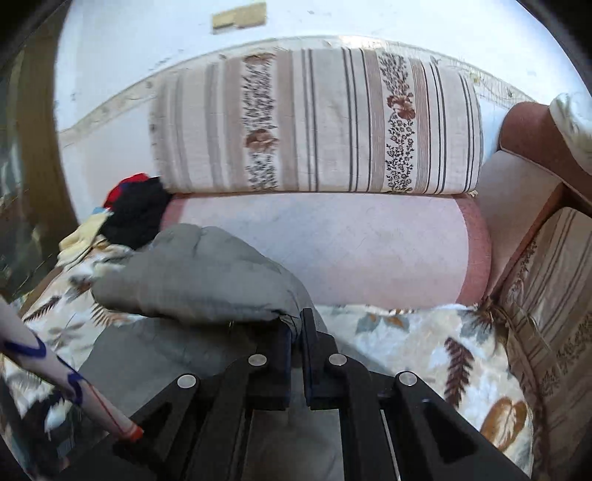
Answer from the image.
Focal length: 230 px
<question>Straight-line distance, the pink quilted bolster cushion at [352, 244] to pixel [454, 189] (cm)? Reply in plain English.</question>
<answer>Straight-line distance, the pink quilted bolster cushion at [352, 244] to pixel [454, 189]: 27.8 centimeters.</answer>
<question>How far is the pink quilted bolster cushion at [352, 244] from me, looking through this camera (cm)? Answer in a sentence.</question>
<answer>The pink quilted bolster cushion at [352, 244] appears at a camera distance of 40.5 centimeters.</answer>
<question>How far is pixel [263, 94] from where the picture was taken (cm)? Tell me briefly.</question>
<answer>The range from the camera to pixel [263, 94] is 35.8 centimeters.</answer>
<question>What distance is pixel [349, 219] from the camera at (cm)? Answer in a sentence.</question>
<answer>The distance from the camera to pixel [349, 219] comes out to 41.2 centimeters.</answer>
